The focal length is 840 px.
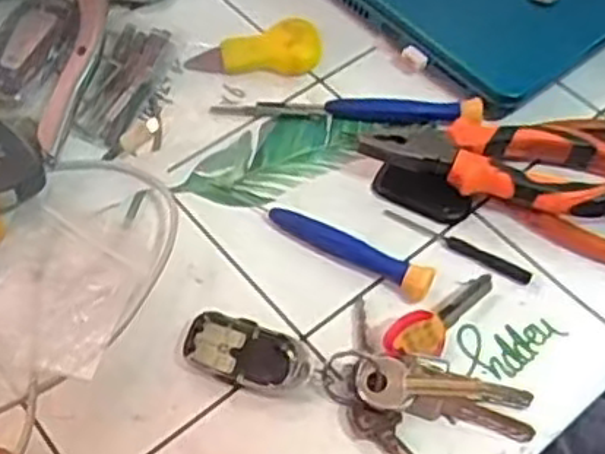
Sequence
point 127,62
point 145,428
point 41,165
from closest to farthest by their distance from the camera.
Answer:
point 145,428, point 41,165, point 127,62

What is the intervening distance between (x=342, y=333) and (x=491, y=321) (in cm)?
7.2

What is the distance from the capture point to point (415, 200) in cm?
44.3

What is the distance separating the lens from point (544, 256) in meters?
0.439

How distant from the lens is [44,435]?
364 mm

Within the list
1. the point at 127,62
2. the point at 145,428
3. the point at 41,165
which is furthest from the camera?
the point at 127,62

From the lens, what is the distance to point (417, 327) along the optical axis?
396mm

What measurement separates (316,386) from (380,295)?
0.187 feet

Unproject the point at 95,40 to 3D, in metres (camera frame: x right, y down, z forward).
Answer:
(-0.120, -0.109, 0.473)

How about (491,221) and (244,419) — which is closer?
(244,419)

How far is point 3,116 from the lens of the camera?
0.455 meters

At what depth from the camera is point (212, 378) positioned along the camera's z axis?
38.4 centimetres

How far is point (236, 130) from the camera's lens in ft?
1.537

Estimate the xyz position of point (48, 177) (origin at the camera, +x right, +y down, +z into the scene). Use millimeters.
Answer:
(-132, -26, 426)

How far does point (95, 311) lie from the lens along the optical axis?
15.09 inches

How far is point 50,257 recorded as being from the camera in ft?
1.298

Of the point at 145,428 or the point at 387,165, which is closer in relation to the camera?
the point at 145,428

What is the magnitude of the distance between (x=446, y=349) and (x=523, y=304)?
1.98 inches

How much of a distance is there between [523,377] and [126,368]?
18.3cm

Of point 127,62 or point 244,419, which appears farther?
point 127,62

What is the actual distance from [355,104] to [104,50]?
151mm

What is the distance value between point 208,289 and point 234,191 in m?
0.059

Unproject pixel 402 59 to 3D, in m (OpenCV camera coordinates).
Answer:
(0.059, -0.100, 0.498)
